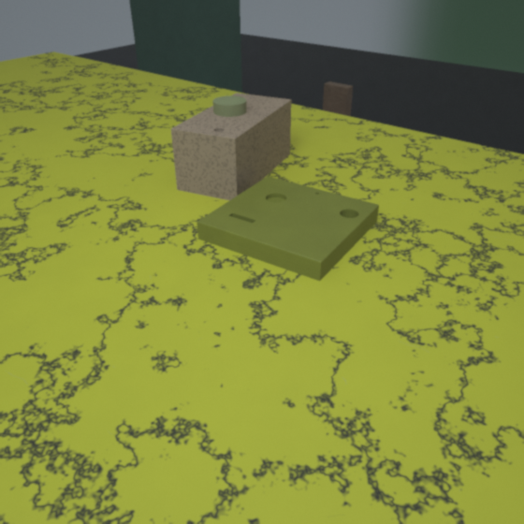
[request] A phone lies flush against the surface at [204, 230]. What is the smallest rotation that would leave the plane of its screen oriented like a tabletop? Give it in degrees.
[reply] 90 deg.
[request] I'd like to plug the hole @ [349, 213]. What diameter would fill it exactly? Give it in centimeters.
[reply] 2 centimeters.
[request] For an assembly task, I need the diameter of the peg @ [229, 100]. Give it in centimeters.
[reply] 4 centimeters.
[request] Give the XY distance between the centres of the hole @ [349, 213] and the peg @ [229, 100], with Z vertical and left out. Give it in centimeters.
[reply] 21 centimeters.
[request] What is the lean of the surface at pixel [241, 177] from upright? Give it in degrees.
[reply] 0 deg.
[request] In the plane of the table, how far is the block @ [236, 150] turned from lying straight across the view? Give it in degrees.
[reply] 65 deg.
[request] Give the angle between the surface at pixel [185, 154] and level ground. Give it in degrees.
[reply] 90 deg.
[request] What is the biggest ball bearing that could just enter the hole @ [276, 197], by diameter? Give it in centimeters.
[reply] 2 centimeters.
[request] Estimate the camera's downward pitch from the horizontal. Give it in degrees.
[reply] 33 deg.
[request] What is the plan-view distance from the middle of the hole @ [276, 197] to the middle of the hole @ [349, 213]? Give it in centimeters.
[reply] 8 centimeters.
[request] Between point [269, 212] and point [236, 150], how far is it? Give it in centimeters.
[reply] 9 centimeters.
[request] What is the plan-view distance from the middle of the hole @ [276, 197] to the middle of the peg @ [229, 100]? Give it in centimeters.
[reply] 14 centimeters.
